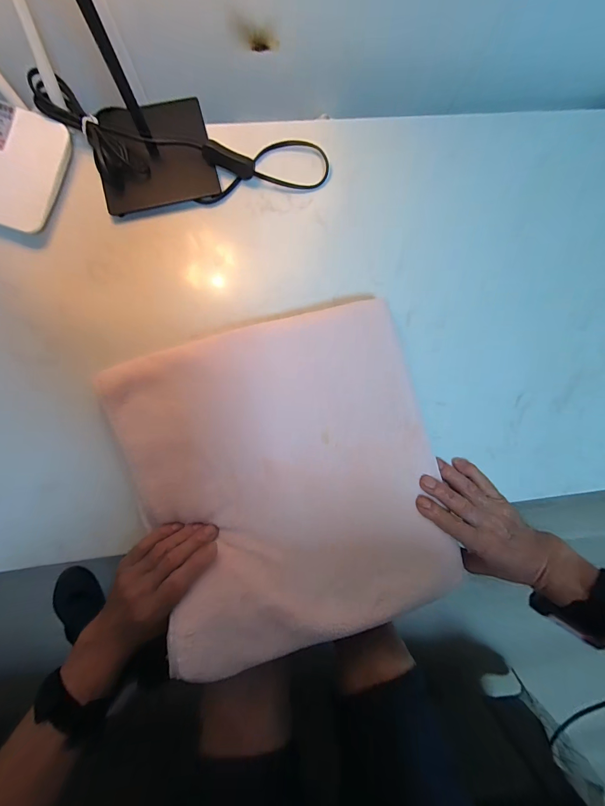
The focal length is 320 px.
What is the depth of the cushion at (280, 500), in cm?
33.5
